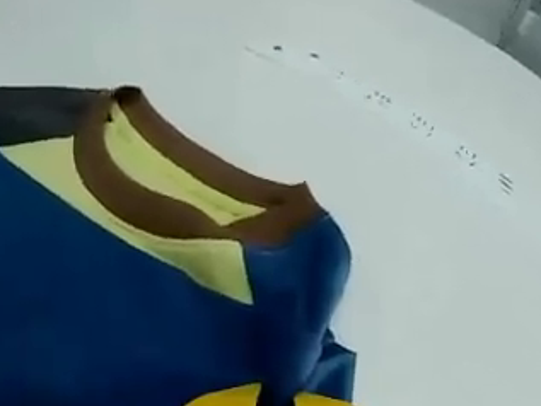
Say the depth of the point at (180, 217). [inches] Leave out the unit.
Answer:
5.8
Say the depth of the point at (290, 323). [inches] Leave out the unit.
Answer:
4.8
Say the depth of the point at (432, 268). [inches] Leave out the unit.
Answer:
6.7
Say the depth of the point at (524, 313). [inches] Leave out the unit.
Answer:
6.4
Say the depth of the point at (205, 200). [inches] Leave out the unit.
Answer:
6.4
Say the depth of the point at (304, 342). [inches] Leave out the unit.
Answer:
4.6
